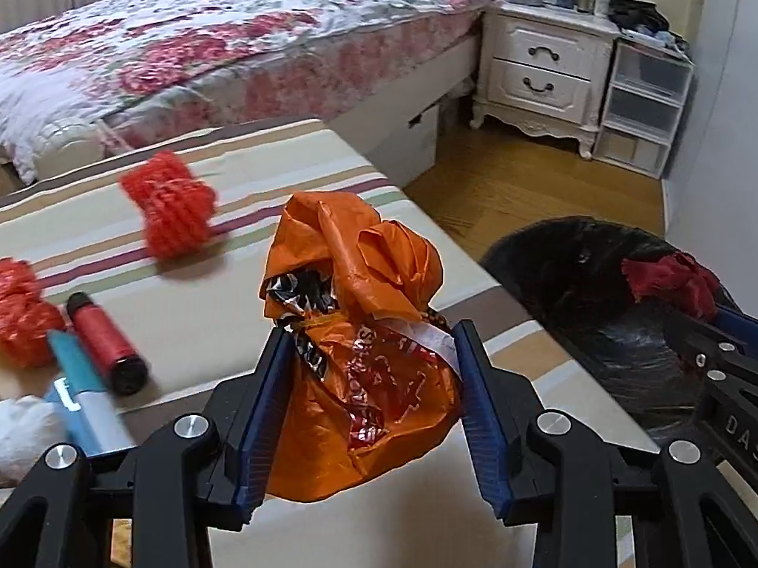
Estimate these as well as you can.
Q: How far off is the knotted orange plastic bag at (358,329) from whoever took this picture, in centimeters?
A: ~10.6 cm
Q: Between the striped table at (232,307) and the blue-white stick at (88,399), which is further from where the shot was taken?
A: The striped table
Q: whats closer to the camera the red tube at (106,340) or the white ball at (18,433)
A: The white ball
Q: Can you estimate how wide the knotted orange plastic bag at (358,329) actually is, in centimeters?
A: ~3.9 cm
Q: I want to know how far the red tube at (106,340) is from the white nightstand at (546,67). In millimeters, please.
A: ~1762 mm
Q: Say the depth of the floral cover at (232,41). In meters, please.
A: ~0.733 m
